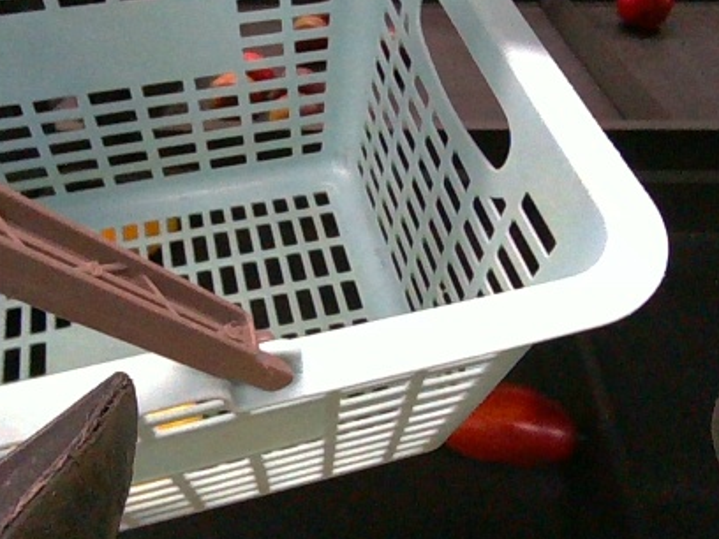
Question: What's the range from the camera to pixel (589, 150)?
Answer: 0.229 m

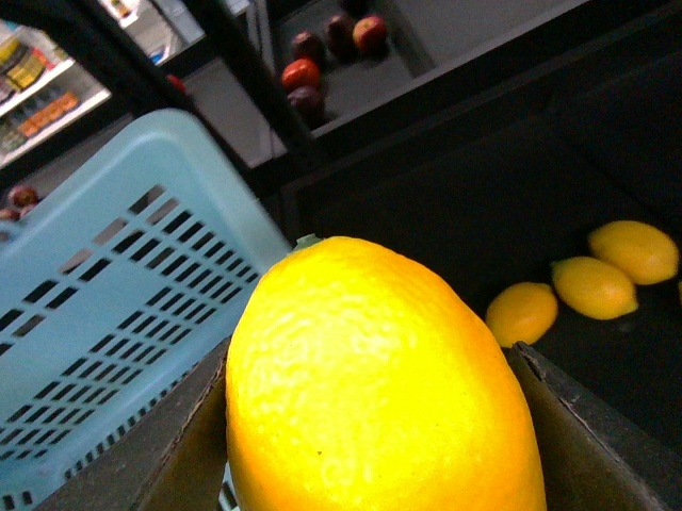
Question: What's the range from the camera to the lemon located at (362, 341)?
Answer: 0.071 m

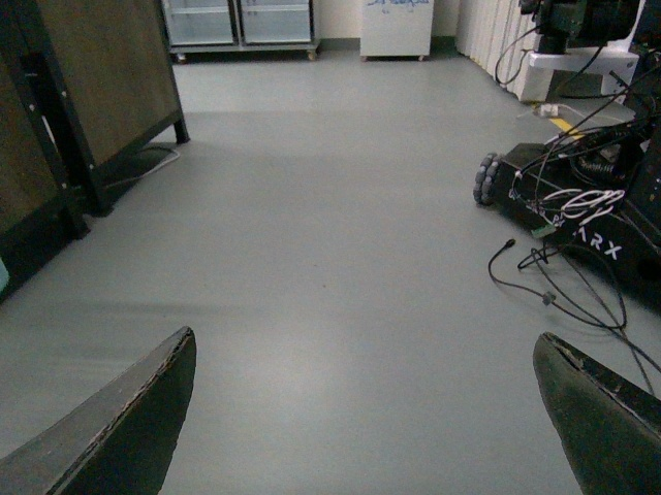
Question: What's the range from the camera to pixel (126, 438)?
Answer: 0.070 m

